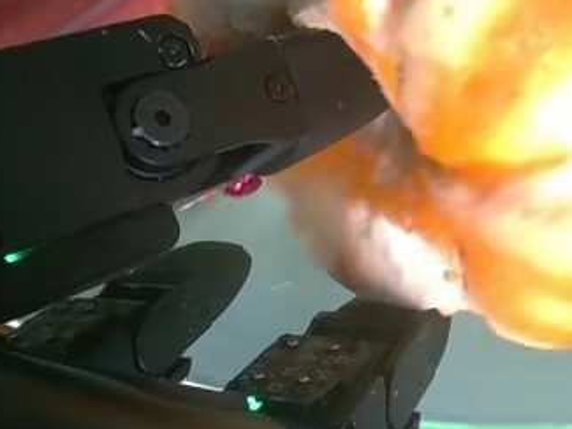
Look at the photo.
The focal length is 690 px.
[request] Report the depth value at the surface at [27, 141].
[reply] 73 mm
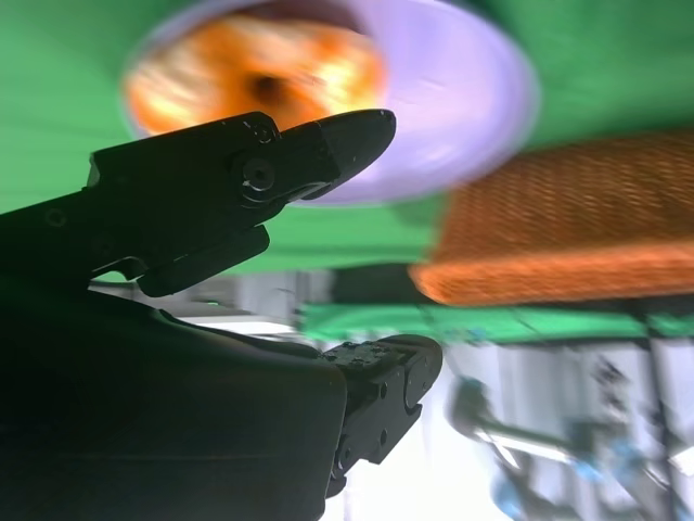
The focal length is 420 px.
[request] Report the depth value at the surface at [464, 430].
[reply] 1376 mm
